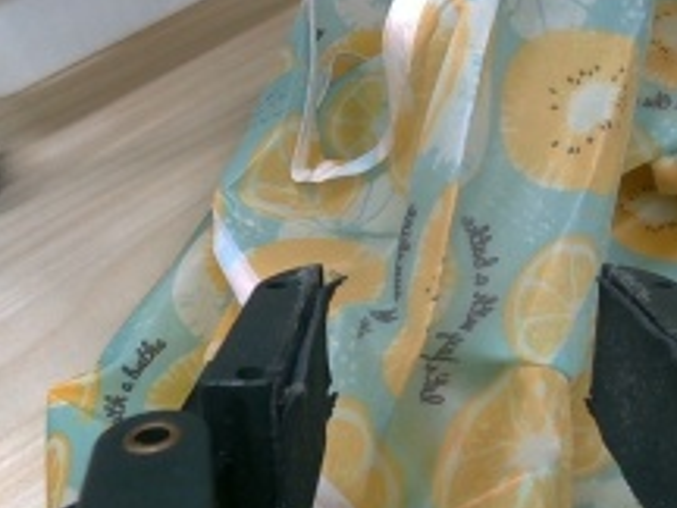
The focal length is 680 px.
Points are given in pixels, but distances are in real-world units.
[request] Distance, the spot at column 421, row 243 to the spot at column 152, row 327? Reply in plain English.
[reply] Looks like 3.8 inches.
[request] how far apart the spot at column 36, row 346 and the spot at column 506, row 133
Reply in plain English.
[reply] The distance is about 6.3 inches.
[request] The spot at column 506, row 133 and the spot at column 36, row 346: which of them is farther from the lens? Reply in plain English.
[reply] The spot at column 36, row 346, by depth.
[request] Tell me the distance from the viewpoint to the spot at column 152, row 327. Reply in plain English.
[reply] I'd say 7.9 inches.
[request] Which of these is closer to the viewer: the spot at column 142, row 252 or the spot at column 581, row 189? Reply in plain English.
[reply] The spot at column 581, row 189 is in front.
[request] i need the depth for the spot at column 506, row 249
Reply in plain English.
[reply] Roughly 6.0 inches.
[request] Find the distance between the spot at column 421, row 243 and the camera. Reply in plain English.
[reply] About 5.4 inches.
